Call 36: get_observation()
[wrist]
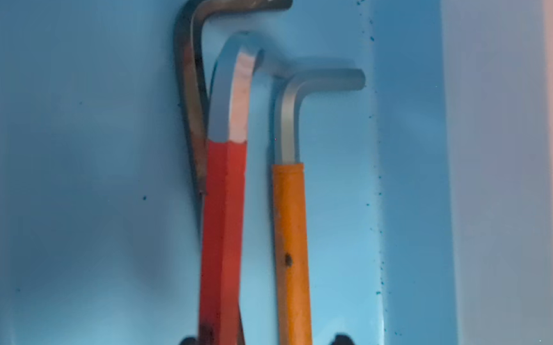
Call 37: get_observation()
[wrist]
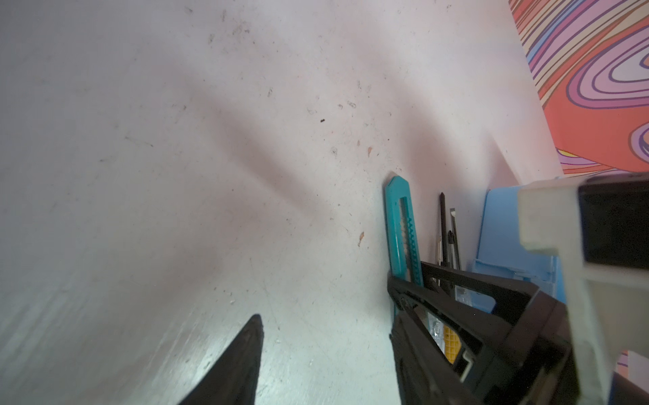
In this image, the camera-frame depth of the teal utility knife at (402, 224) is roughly 0.19 m.
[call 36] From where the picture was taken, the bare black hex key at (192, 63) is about 0.13 m away.
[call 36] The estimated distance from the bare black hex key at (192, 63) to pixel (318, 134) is 0.06 m.
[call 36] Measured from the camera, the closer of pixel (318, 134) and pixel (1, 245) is pixel (1, 245).
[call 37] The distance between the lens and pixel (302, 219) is 0.14 m.
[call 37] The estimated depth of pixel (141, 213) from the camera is 0.10 m.
